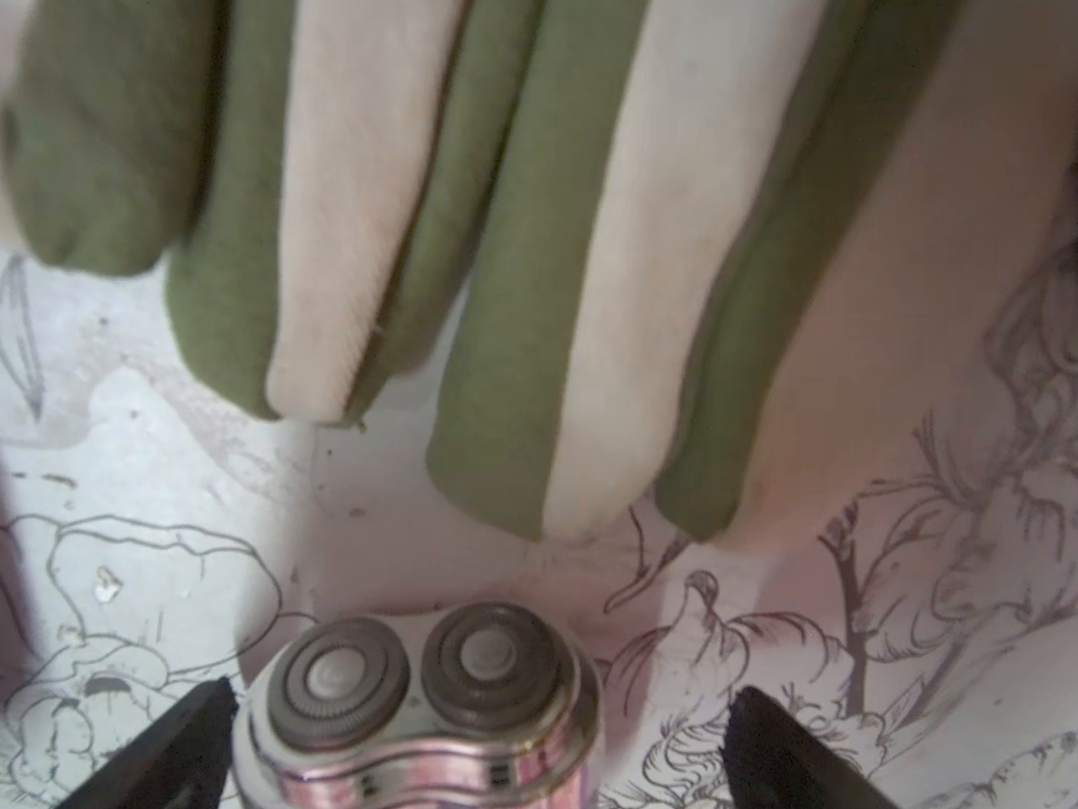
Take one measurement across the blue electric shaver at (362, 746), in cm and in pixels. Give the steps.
Real size ≈ 5.2 cm
Endpoints: (232, 746), (599, 746)
Apparent size = 599 - 232 = 367 px
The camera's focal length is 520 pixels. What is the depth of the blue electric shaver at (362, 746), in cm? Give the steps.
Distance from the camera = focal length · real size / apparent size = 520 · 5.2 / 367 = 7.4 cm
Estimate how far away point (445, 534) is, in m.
0.09
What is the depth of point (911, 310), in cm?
6.9
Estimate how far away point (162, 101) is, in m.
0.05
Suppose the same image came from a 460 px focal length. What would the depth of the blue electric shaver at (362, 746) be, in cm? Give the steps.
Distance from the camera = focal length · real size / apparent size = 460 · 5.2 / 367 = 6.5 cm
